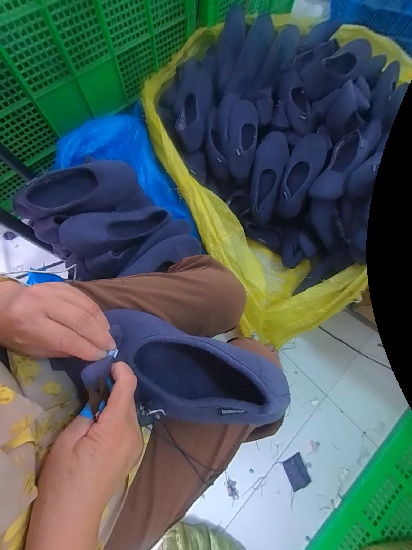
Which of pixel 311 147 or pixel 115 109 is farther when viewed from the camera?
pixel 115 109

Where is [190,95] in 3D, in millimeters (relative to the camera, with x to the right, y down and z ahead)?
(-54, -630, 758)

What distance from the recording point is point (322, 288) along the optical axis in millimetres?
670

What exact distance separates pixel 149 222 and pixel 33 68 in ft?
1.79

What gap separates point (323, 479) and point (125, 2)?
150.7 centimetres

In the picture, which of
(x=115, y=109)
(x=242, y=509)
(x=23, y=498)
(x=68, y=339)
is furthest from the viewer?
(x=115, y=109)

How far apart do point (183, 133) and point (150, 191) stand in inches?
9.70

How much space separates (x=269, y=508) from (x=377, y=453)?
0.37 meters

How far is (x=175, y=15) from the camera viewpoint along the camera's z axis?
736 millimetres

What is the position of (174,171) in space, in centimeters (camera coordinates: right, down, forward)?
(-9.4, -31.1, 65.1)

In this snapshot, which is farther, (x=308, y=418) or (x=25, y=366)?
(x=308, y=418)

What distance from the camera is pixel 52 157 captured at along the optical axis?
2.517 feet

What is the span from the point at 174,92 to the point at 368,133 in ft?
2.38

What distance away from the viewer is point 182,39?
2.660 feet

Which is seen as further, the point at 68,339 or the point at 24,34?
the point at 24,34

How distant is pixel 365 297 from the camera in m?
0.67

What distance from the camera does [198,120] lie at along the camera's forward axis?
74.4cm

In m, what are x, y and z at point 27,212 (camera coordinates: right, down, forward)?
(-0.368, -0.128, 0.444)

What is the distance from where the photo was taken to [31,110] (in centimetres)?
63.3

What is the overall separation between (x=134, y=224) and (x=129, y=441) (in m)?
0.43

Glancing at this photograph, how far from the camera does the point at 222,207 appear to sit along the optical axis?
0.74 metres

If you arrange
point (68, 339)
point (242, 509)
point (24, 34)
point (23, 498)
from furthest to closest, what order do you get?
point (242, 509) → point (24, 34) → point (68, 339) → point (23, 498)

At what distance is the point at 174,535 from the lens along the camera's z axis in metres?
0.58
